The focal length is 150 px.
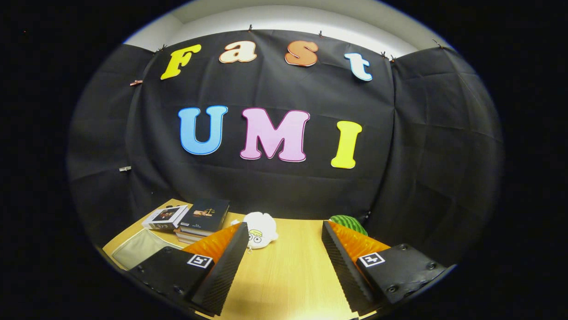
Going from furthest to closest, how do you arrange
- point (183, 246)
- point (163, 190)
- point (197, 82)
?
point (163, 190) → point (197, 82) → point (183, 246)

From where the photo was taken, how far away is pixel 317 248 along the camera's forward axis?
19.95 inches

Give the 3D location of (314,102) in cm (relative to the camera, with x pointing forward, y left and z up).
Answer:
(75.7, -16.2, 35.8)

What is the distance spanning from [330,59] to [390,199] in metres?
1.108

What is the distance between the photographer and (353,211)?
0.912 m

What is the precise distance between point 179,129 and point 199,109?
18.1 centimetres

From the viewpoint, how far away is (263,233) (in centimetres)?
49.9

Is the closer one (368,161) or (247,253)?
(247,253)

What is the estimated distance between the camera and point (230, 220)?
670 millimetres

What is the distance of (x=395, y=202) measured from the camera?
0.767 meters

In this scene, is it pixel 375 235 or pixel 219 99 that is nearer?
pixel 219 99

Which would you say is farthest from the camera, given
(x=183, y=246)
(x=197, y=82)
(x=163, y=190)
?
(x=163, y=190)

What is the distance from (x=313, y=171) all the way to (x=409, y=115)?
0.786 m

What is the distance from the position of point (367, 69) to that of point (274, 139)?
0.846 metres

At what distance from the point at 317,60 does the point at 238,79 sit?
1.570ft

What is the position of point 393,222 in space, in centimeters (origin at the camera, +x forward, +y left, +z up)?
(74.2, -74.0, -47.8)

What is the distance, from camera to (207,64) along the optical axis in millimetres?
658

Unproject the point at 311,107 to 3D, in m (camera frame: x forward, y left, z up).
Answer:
(0.762, -0.146, 0.324)

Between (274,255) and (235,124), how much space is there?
722 millimetres

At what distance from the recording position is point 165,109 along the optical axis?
0.688 meters

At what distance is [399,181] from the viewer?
0.774 meters

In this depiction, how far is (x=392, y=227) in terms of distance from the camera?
73.5 centimetres

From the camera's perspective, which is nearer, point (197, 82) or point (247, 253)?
point (247, 253)
